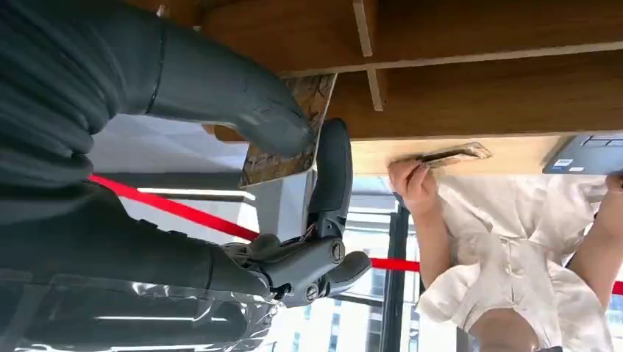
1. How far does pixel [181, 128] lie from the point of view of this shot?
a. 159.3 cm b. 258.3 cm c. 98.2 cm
b.
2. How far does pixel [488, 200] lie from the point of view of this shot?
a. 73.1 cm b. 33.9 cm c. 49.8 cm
a.
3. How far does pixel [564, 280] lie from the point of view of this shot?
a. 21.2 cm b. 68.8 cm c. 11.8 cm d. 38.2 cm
b.
